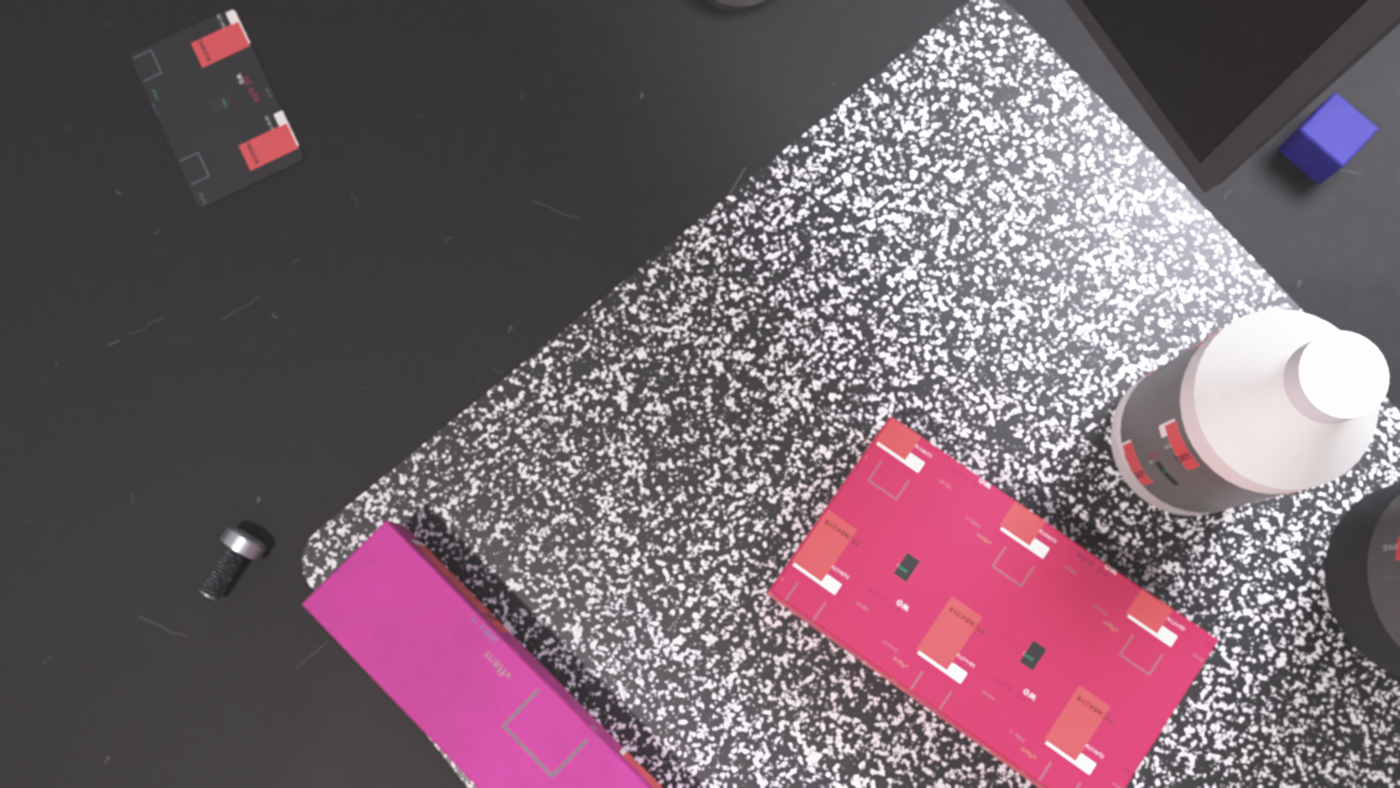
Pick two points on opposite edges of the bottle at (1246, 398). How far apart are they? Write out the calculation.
Physical size ≈ 6.6 cm
Opposite edges: (1228, 325), (1271, 497)
Size in the image = sqrt((1271 - 1228)^2 + (497 - 325)^2) = 177 px
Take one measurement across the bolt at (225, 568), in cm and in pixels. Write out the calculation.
Physical size ≈ 3.2 cm
Opposite edges: (207, 596), (249, 534)
Size in the image = sqrt((249 - 207)^2 + (596 - 534)^2) = 75 px
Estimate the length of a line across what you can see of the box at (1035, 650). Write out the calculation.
Physical size ≈ 16.2 cm
Opposite edges: (826, 507), (1158, 734)
Size in the image = sqrt((1158 - 826)^2 + (734 - 507)^2) = 402 px
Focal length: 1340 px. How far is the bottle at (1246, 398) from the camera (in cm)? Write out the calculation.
Depth = focal length * physical size / size in the image = 1340 * 6.6 / 177 = 50.0 cm
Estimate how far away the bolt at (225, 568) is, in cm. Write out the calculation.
Depth = focal length * physical size / size in the image = 1340 * 3.2 / 75 = 57.2 cm
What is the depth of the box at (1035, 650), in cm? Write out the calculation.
Depth = focal length * physical size / size in the image = 1340 * 16.2 / 402 = 54.0 cm
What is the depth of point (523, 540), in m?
0.599
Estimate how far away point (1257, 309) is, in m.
0.615
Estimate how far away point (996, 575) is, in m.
0.558
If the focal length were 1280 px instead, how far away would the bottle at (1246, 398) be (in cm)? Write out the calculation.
Depth = focal length * physical size / size in the image = 1280 * 6.6 / 177 = 47.7 cm
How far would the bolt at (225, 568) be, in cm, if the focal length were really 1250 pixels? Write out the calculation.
Depth = focal length * physical size / size in the image = 1250 * 3.2 / 75 = 53.3 cm
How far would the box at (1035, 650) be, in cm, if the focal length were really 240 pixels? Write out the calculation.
Depth = focal length * physical size / size in the image = 240 * 16.2 / 402 = 9.7 cm
